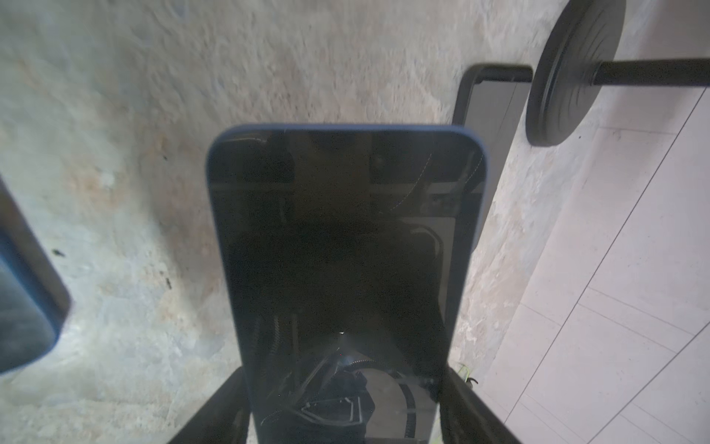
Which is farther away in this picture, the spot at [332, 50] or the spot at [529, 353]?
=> spot at [529, 353]
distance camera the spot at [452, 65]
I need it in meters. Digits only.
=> 0.139
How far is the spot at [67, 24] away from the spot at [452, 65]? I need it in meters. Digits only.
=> 0.156
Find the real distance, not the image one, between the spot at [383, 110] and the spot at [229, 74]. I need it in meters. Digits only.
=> 0.072
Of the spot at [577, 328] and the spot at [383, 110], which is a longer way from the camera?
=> spot at [577, 328]
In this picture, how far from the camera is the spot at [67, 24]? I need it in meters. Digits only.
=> 0.061
